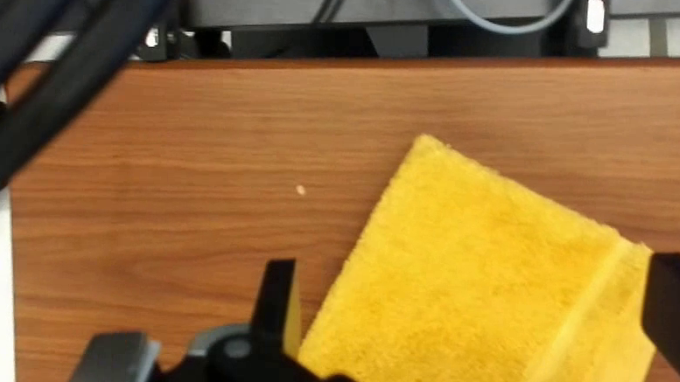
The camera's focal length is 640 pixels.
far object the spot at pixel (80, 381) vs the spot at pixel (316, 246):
the spot at pixel (316, 246)
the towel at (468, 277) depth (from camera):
0.368 meters
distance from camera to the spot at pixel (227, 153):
0.412 meters
